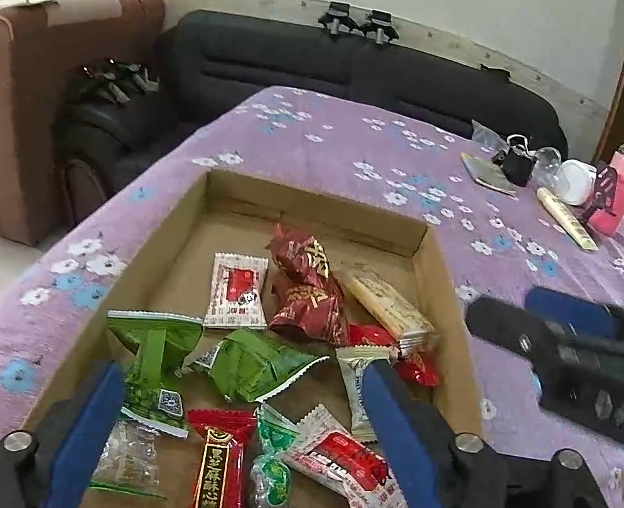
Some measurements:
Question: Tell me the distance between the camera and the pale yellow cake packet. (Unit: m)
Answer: ~0.249 metres

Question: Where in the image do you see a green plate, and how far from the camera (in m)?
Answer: Not visible

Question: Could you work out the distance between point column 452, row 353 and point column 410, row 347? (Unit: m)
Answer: ~0.030 metres

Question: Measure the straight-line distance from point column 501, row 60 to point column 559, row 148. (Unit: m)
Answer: ~0.480 metres

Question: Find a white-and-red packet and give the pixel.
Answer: column 343, row 468

